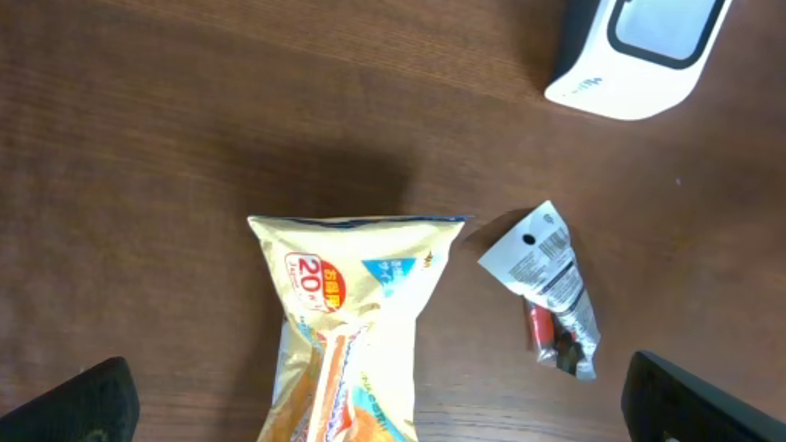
Question: I'm aiming for the yellow snack bag @ (357, 266): left or right from here?
Answer: Left

Question: How far does the hand need to go straight ahead to be even with the yellow snack bag @ (357, 266), in mm?
Answer: 171 millimetres

